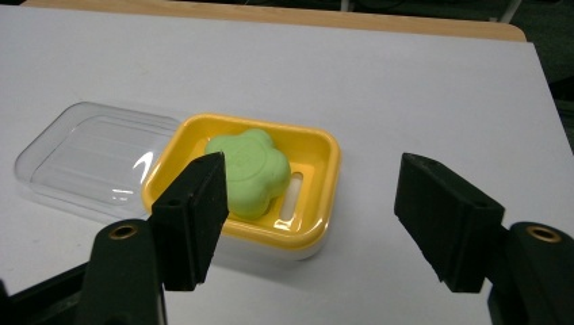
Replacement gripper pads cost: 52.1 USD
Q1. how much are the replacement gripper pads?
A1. 52.1 USD

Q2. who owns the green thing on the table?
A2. Can't tell who owns it from a photo.

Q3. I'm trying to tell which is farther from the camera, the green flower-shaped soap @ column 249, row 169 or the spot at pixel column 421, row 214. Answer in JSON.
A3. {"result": "green flower-shaped soap @ column 249, row 169"}

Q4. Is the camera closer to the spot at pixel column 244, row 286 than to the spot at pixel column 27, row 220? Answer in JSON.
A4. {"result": true}

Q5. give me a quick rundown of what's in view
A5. A green flower-shaped piece sits in a yellow-rimmed container beside a clear lid on a white tabletop, with black gripper fingers on either side.

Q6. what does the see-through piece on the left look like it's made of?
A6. Looks like clear plastic.

